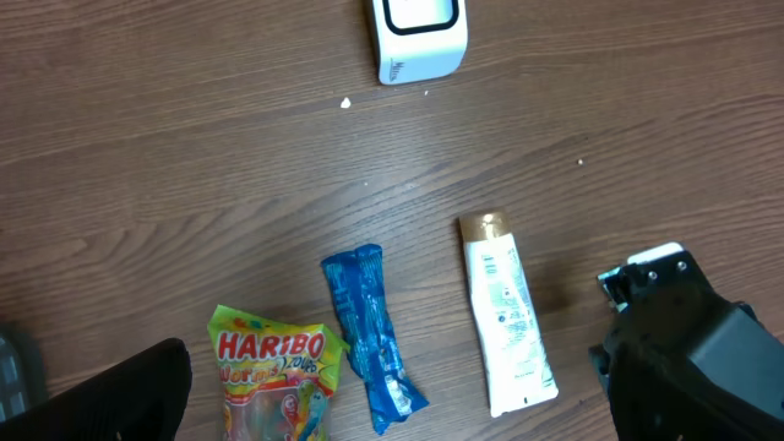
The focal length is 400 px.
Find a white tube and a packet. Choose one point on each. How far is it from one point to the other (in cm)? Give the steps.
White tube: at (521, 381), depth ≈ 41.2 cm
Packet: at (278, 359), depth ≈ 36.3 cm
Offset in the image plane ≈ 24.1 cm
Depth offset = 41.2 - 36.3 = 4.9 cm
Straight-line distance = √(offset in the image plane² + depth offset²) = √(24.1² + 4.9²) = 24.6 cm
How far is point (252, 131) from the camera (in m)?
0.411
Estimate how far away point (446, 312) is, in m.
0.425
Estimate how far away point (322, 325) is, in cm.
37.7
